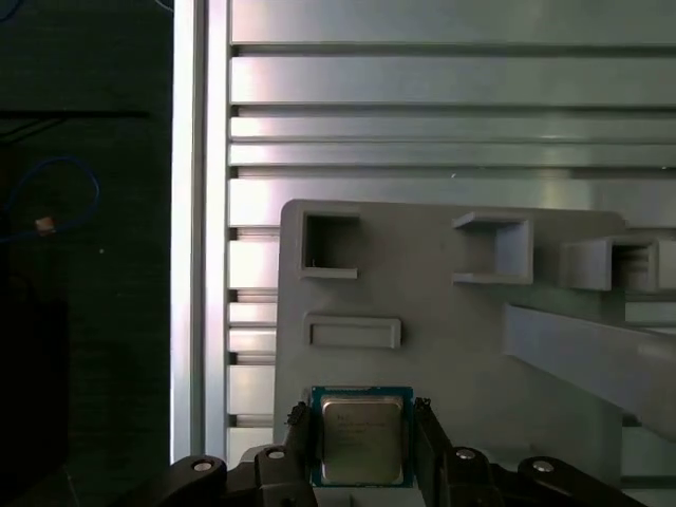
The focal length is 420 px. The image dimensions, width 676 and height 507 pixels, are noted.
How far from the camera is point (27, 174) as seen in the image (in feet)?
3.678

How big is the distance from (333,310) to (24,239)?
1.206 metres

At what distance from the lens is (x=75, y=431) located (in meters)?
1.098

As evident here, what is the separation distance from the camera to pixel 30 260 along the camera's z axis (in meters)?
1.112

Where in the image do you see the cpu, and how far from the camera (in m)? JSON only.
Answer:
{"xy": [362, 443], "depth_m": 0.144}

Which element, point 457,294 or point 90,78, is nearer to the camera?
point 457,294

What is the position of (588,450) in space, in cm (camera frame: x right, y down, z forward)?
(15.6, 12.0, 25.8)

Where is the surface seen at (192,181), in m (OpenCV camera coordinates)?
(-0.094, -0.050, 0.269)

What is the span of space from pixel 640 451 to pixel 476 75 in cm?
26.3

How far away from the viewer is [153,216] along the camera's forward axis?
44.03 inches

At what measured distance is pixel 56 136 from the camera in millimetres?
1126

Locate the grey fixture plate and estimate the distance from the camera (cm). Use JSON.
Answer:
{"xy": [444, 338], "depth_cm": 25.9}

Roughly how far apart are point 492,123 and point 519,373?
0.525ft

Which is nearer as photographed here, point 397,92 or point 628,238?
point 628,238

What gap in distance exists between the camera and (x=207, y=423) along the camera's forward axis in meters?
0.266

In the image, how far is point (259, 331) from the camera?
0.874 ft

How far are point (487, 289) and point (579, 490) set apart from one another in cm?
17.2

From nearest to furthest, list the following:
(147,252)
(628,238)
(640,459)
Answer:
(628,238)
(640,459)
(147,252)

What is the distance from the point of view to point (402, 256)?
0.853ft
